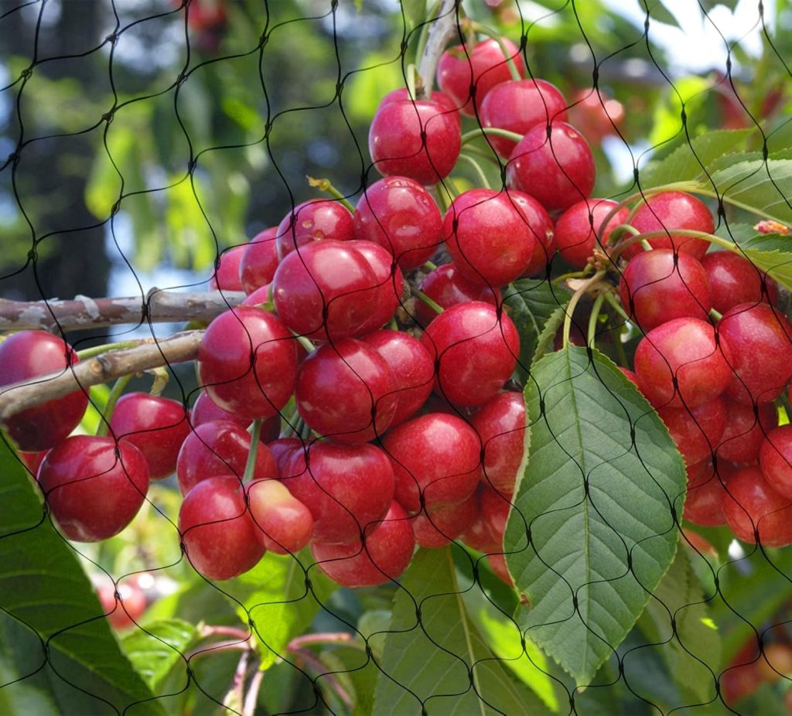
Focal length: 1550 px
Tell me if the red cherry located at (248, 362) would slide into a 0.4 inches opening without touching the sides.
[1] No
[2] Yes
1

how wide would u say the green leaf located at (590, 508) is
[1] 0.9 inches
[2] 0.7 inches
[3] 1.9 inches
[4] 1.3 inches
4

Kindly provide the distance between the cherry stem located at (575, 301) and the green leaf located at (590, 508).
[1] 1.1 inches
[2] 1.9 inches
2

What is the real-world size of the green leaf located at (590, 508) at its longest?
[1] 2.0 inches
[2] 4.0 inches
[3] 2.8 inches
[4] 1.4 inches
3

